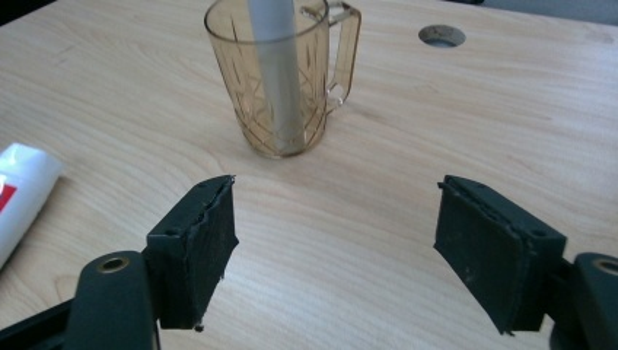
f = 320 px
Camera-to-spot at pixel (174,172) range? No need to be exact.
Roughly 25 cm.
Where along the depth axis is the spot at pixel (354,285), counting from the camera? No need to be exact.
Roughly 19 cm.
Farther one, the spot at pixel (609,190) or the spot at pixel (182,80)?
The spot at pixel (182,80).
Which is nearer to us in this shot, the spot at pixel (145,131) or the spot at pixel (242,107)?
The spot at pixel (242,107).
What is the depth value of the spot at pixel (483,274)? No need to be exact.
Roughly 8 cm.
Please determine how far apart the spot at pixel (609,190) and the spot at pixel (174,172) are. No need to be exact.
Roughly 31 cm.
